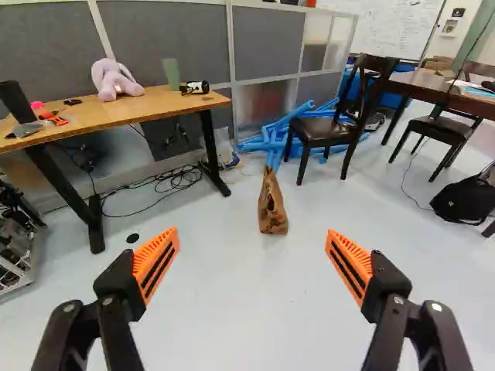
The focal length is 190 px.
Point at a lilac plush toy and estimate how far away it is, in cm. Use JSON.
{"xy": [117, 82], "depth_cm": 102.6}
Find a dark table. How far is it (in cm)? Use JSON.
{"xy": [421, 84], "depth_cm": 111.4}
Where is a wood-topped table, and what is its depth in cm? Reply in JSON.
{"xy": [168, 103], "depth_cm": 100.2}
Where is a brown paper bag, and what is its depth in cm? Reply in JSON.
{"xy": [272, 214], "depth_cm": 106.4}
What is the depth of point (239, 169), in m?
1.774
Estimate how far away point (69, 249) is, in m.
1.105
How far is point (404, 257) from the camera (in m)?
1.085
